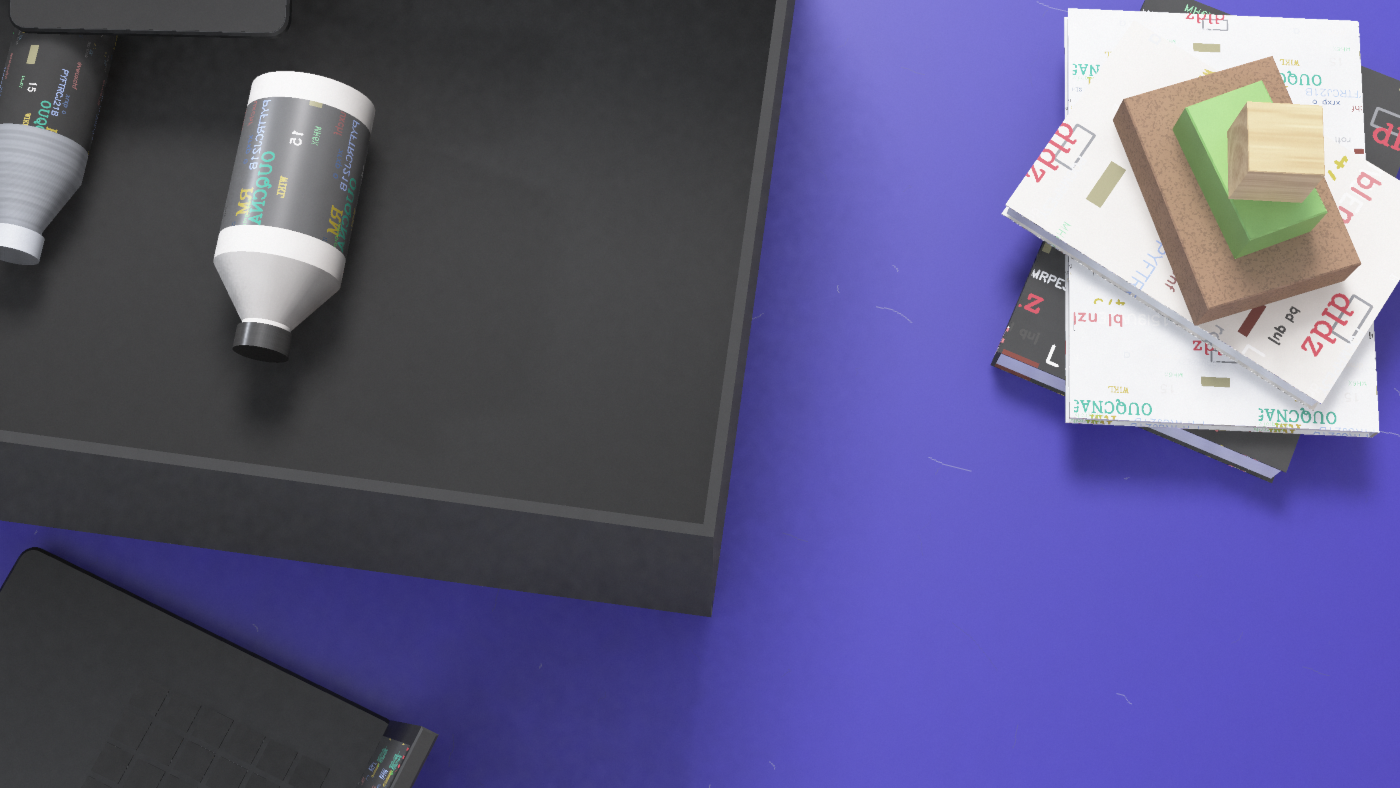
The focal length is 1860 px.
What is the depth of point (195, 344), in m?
1.030
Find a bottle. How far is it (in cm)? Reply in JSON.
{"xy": [291, 205], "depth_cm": 98.0}
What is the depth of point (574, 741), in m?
0.974
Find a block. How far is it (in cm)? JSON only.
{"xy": [1275, 152], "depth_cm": 90.5}
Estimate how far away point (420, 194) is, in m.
1.054
